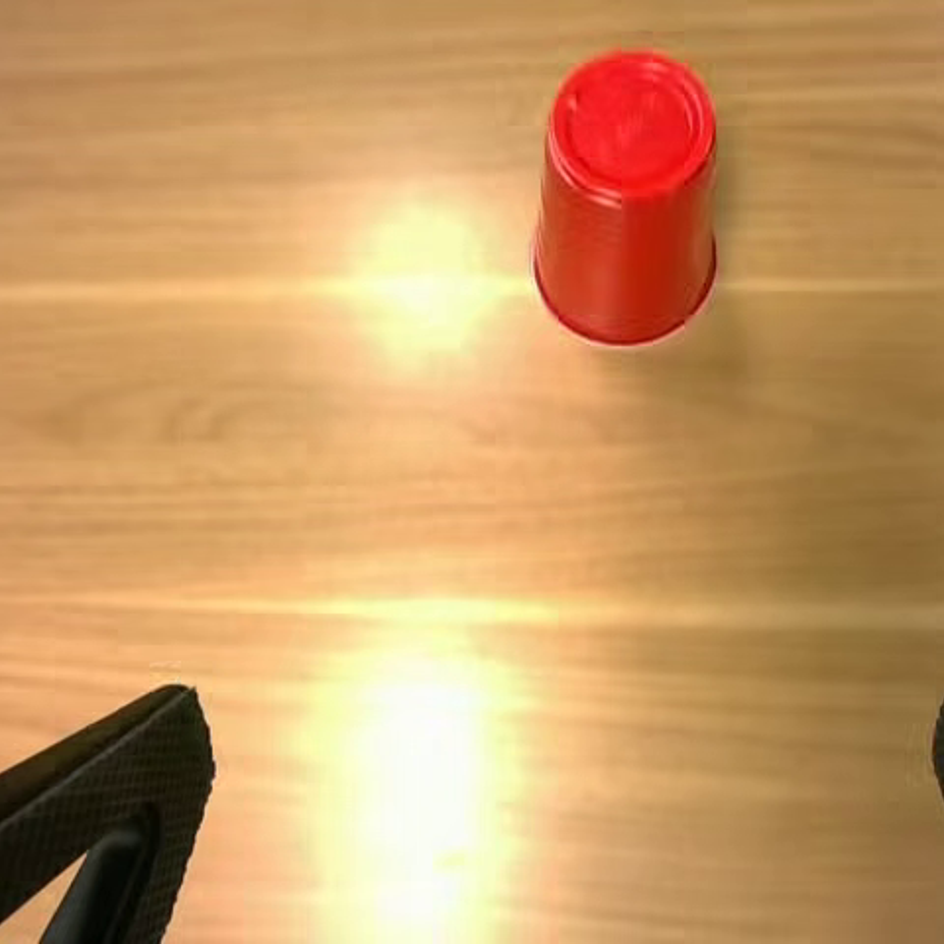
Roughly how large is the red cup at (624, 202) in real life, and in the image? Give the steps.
Physical size ≈ 13.1 cm
Opposite edges: (624, 54), (624, 343)
Size in the image = 343 − 54 = 289 px
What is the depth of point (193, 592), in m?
0.374
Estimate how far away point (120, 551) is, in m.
0.379
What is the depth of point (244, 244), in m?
0.406
